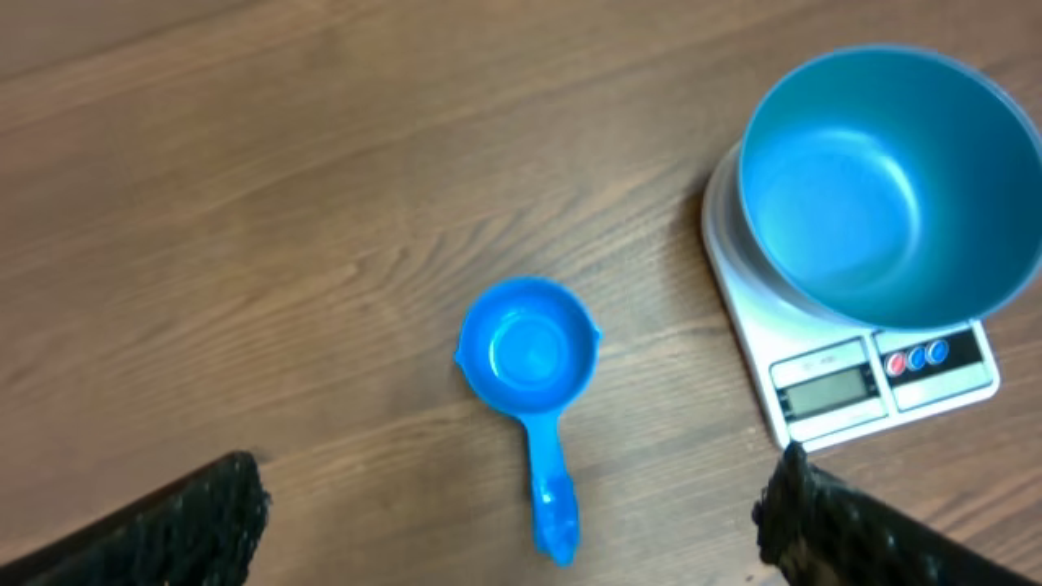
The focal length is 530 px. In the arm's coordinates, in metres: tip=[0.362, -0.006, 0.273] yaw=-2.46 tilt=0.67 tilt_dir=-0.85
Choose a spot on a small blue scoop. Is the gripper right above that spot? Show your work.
Small blue scoop: at (529, 336)
Going straight down, the gripper lands at: (534, 429)
Error right in the image ~ -0.004 m
Error up in the image ~ 0.062 m
Image right, in the arm's axes = (cos(yaw), sin(yaw)) = (cos(-2.46), sin(-2.46)) = (-0.777, -0.630)
Image up, in the arm's axes = (-sin(yaw), cos(yaw)) = (0.630, -0.777)
Move = error right * image right + error up * image up = -0.004 * (-0.777, -0.630) + 0.062 * (0.630, -0.777) = (0.042, -0.046) m
New position = tip + move = (0.362, -0.006) + (0.042, -0.046) = (0.404, -0.052) m
Distance to move = sqrt(0.042**2 + (-0.046)**2) = 0.062 m
Lined up (within 0.02 m)? 0.062 >= 0.02, so no
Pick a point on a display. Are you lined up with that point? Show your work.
Display: at (834, 389)
Going straight down, the gripper lands at: (534, 429)
Error right in the image ~ 0.200 m
Error up in the image ~ 0.024 m
Image right, in the arm's axes = (cos(yaw), sin(yaw)) = (cos(-2.46), sin(-2.46)) = (-0.777, -0.630)
Image up, in the arm's axes = (-sin(yaw), cos(yaw)) = (0.630, -0.777)
Move = error right * image right + error up * image up = 0.200 * (-0.777, -0.630) + 0.024 * (0.630, -0.777) = (-0.140, -0.145) m
New position = tip + move = (0.362, -0.006) + (-0.140, -0.145) = (0.222, -0.151) m
Distance to move = sqrt((-0.140)**2 + (-0.145)**2) = 0.202 m
Lined up (within 0.02 m)? 0.202 >= 0.02, so no
